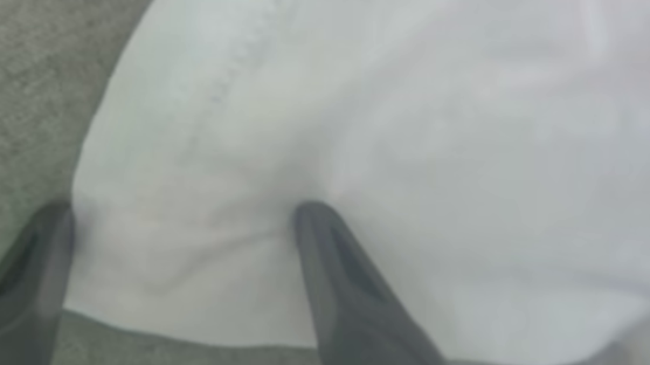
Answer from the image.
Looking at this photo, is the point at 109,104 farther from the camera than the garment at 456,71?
No
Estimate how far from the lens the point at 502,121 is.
11.0 centimeters
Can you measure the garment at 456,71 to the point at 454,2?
1.2 centimeters
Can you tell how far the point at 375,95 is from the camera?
10.2 centimeters
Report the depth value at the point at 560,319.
12.5 centimeters
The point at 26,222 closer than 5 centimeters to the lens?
No
